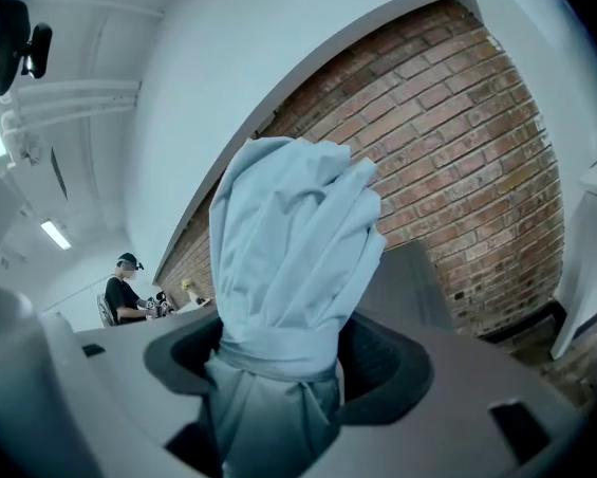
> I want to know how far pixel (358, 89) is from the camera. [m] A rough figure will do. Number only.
0.39
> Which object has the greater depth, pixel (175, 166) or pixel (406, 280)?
pixel (175, 166)
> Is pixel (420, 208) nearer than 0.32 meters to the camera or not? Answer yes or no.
No
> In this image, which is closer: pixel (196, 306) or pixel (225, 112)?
pixel (225, 112)
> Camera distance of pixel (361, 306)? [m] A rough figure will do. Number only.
0.40
